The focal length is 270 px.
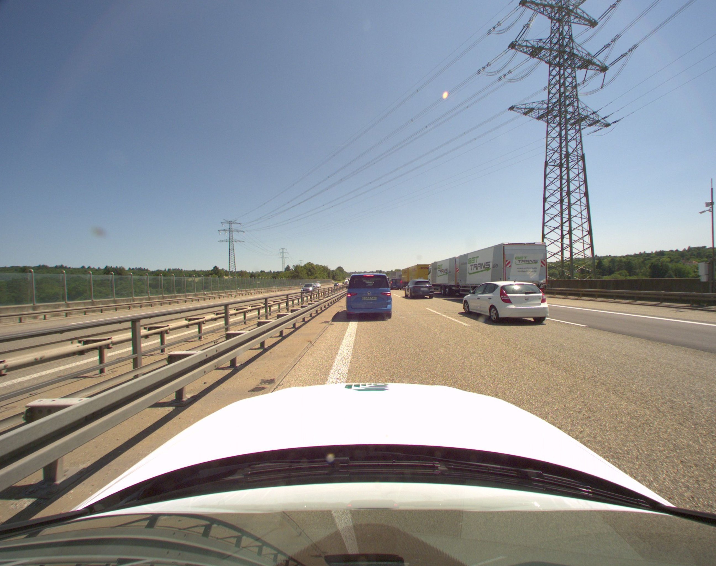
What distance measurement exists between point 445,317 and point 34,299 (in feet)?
92.3

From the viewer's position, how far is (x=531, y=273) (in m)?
15.5

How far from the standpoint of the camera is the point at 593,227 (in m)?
52.3

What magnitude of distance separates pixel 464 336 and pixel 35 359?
26.3ft

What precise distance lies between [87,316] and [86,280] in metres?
4.02

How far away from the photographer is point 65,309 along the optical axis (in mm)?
20085

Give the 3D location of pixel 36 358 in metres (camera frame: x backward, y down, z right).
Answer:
(-3.58, 1.01, -4.36)

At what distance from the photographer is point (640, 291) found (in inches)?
601

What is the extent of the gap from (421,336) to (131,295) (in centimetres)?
3205

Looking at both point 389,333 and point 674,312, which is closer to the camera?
point 389,333

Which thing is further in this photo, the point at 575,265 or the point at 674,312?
the point at 575,265

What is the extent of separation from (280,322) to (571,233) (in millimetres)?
61765

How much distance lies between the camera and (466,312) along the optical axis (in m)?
12.5

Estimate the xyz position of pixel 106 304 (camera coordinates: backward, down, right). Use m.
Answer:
(-24.41, 2.11, -23.39)

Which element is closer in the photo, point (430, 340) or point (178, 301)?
point (430, 340)

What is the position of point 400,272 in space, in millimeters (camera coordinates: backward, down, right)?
(-69504, -2348, 9598)

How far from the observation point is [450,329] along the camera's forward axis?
8.39 m

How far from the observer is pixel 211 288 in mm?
41316

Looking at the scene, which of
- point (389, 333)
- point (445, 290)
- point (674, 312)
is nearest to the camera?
point (389, 333)

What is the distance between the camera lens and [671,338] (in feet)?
21.5

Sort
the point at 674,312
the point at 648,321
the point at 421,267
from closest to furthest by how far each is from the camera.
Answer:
the point at 648,321, the point at 674,312, the point at 421,267

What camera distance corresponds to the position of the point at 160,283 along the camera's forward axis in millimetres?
31188

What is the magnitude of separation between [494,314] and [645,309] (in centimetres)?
953
